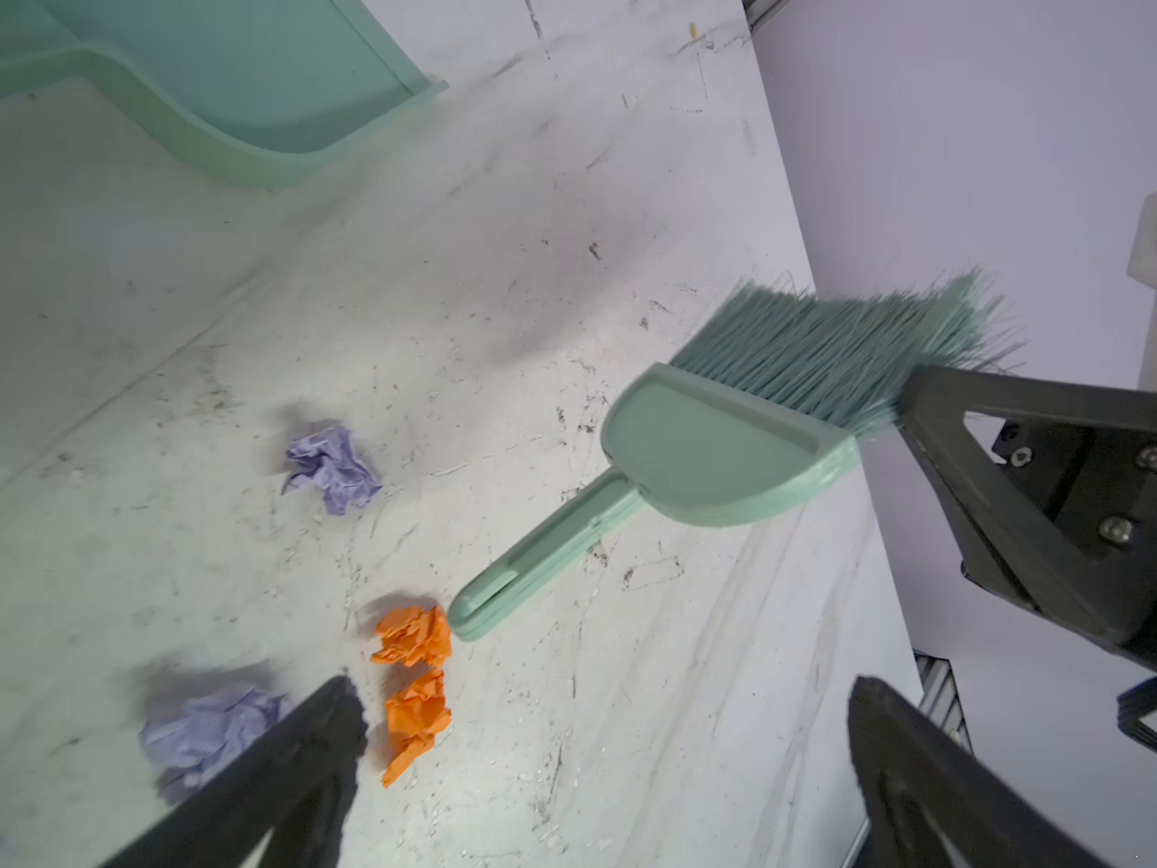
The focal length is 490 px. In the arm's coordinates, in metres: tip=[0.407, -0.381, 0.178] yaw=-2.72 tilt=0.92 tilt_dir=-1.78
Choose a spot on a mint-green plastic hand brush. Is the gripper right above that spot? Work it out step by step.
Mint-green plastic hand brush: at (711, 452)
Going straight down, the gripper lands at: (394, 629)
Offset right in the image ≈ 0.058 m
Offset up in the image ≈ 0.056 m
Image right, in the arm's axes = (cos(yaw), sin(yaw)) = (cos(-2.72), sin(-2.72)) = (-0.912, -0.409)
Image up, in the arm's axes = (-sin(yaw), cos(yaw)) = (0.409, -0.912)
Move = offset right × image right + offset up × image up = 0.058 × (-0.912, -0.409) + 0.056 × (0.409, -0.912) = (-0.030, -0.075) m
Target = tip + move = (0.407, -0.381) + (-0.030, -0.075) = (0.377, -0.456) m
Distance to move = √((-0.030)² + (-0.075)²) = 0.081 m
Lined up (within 0.02 m)? 0.081 ≥ 0.02, so no
